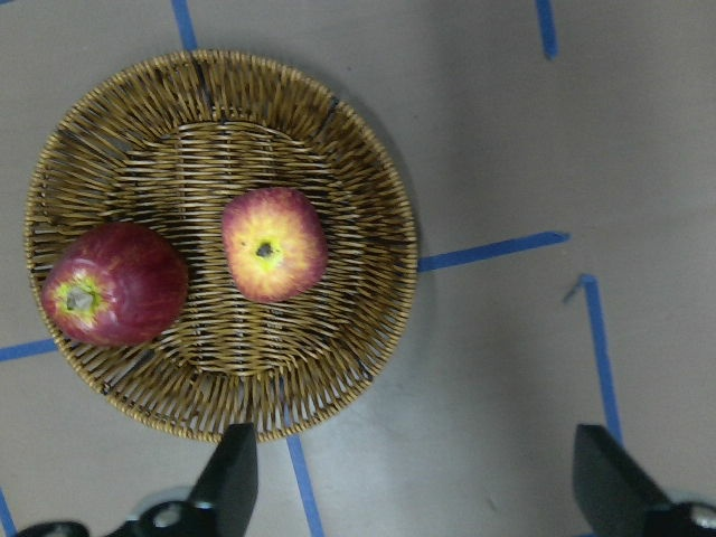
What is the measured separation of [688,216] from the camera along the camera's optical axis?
0.368 meters

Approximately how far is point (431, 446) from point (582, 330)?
14.2 centimetres

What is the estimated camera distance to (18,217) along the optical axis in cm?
36.3

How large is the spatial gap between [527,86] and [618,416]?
0.252m

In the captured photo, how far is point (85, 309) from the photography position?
288 millimetres

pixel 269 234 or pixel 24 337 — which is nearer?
pixel 269 234

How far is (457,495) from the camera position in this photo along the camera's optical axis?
1.306 ft

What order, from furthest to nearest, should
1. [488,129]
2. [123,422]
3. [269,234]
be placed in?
[123,422] > [488,129] > [269,234]

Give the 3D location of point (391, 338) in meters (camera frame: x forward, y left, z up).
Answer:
(0.340, -0.018, -0.047)

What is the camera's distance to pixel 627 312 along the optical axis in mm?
378

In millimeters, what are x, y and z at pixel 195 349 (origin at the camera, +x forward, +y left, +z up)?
(372, 121, -59)

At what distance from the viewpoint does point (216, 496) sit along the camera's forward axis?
0.112m

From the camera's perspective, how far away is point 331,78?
35.3cm

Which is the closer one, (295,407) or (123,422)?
(295,407)

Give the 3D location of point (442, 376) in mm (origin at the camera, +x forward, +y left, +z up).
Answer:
(384, -59, -81)

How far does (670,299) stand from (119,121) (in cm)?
40.0

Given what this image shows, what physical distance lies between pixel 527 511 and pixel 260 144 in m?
0.340

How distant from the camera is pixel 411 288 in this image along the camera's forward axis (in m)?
0.331

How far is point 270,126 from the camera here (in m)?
0.350

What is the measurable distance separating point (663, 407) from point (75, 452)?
1.459 ft

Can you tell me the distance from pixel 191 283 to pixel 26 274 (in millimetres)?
120

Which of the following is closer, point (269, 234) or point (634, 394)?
point (269, 234)

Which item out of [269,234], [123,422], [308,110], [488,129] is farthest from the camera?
[123,422]
